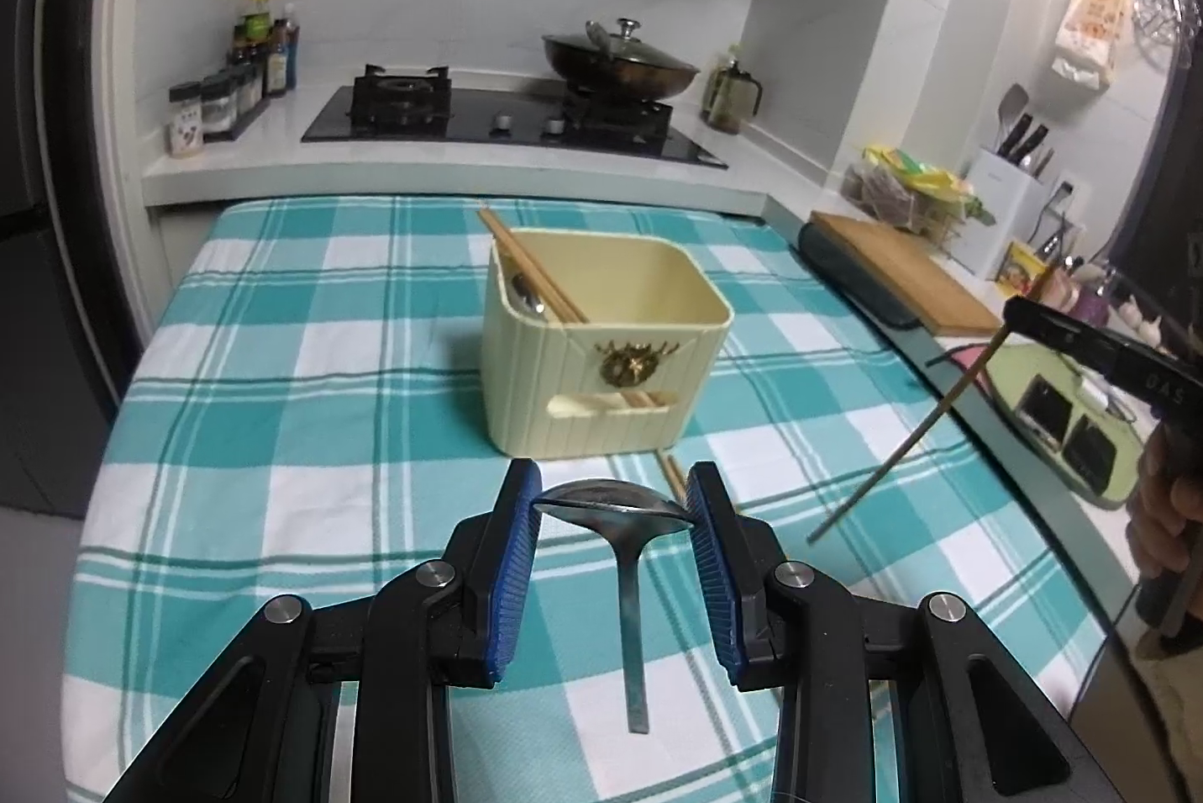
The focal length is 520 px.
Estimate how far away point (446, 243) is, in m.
0.598
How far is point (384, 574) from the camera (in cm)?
27.4
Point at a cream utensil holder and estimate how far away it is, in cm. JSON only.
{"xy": [654, 331], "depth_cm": 32.6}
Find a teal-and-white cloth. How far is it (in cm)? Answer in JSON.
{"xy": [300, 438], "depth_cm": 33.2}
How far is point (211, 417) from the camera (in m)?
0.318
